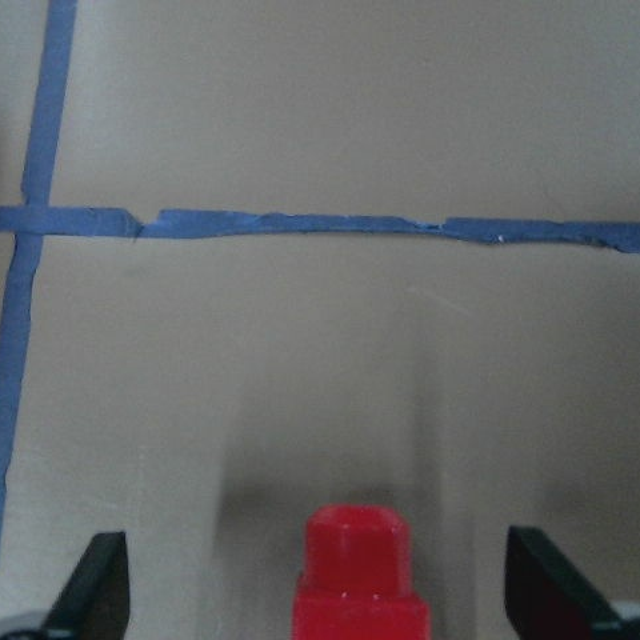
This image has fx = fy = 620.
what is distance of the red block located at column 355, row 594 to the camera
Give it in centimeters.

14.5 cm or so.

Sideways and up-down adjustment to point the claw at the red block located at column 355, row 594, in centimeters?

The offset is 0.9 cm right and 0.5 cm down.

